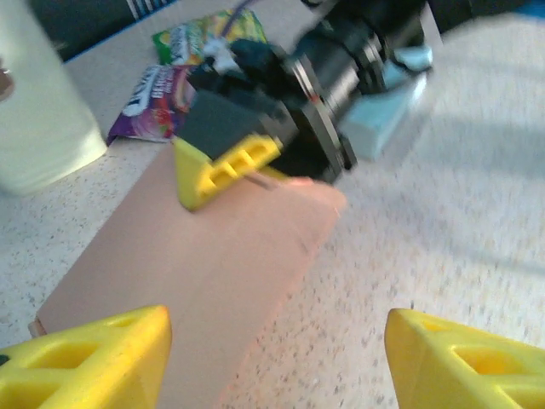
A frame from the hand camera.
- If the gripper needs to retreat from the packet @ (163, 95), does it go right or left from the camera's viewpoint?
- Right.
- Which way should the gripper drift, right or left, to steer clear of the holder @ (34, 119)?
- Right.
